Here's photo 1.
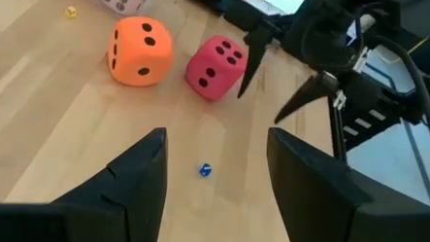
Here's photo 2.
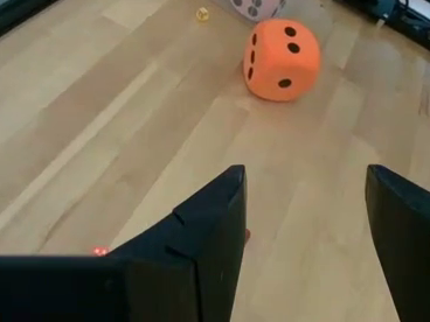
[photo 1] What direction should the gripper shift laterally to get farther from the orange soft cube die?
Right

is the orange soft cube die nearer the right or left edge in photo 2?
Right

